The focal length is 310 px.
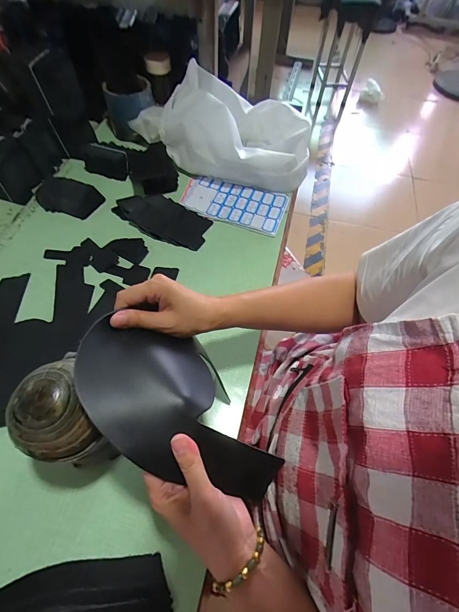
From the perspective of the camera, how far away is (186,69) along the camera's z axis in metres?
0.682

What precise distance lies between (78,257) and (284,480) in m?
0.497

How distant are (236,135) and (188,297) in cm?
42.4

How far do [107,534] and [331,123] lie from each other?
8.071 feet

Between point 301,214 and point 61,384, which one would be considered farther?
point 301,214

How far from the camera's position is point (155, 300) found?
0.330 m

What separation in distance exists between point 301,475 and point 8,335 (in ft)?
1.536

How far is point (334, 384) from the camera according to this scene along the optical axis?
26.0 cm

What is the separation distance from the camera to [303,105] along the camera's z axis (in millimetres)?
2369

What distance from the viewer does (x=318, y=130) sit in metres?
2.199

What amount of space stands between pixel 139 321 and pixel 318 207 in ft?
5.511

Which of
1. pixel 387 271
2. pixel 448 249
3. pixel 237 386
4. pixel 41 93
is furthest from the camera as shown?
pixel 41 93

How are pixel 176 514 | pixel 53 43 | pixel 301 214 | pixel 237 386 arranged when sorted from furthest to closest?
1. pixel 301 214
2. pixel 53 43
3. pixel 237 386
4. pixel 176 514

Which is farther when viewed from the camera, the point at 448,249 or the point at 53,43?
the point at 53,43

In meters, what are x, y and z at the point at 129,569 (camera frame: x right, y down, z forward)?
(-0.113, 0.298, 0.348)

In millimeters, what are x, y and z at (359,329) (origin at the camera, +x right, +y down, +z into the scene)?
(109, 20, 258)

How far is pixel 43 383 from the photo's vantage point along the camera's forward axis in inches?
11.36

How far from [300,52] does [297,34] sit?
0.237 meters

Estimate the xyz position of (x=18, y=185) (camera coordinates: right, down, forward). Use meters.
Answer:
(-0.418, -0.239, 0.609)

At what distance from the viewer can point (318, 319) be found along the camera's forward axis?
40.0 centimetres

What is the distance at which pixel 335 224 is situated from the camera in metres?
1.691

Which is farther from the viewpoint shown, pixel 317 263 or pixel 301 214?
pixel 301 214

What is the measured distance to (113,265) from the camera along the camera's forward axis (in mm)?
565
